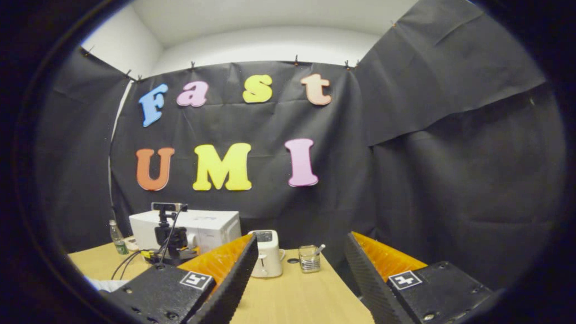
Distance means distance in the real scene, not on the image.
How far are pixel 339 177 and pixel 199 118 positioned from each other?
98.3 cm

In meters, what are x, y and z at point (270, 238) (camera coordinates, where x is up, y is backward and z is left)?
(-0.347, -0.647, 0.073)

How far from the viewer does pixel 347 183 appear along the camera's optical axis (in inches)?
38.95

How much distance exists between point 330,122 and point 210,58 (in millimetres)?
1248

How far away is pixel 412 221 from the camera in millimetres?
620

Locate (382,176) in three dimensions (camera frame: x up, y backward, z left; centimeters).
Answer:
(-8.7, -88.1, -52.1)

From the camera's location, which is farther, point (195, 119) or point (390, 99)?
point (195, 119)

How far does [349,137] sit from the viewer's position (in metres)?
1.034

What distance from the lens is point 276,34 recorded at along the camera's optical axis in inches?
59.42

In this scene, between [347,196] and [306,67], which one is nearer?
[347,196]

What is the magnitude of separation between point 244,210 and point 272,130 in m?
0.557

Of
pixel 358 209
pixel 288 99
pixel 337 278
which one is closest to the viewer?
pixel 337 278

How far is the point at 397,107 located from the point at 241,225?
3.630 feet

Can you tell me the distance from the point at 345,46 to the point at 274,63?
1.031m

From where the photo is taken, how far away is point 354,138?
102.9cm

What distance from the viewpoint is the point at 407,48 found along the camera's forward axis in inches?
21.72

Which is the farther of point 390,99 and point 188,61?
point 188,61

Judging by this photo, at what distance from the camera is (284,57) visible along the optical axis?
124.2 centimetres

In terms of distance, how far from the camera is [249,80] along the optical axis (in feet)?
3.650

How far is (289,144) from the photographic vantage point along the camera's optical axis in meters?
1.037

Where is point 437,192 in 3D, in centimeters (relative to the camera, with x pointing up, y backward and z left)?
(-13.0, -50.1, -58.0)

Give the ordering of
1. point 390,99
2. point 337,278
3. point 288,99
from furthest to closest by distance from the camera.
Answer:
point 288,99, point 390,99, point 337,278

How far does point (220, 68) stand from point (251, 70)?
0.847ft
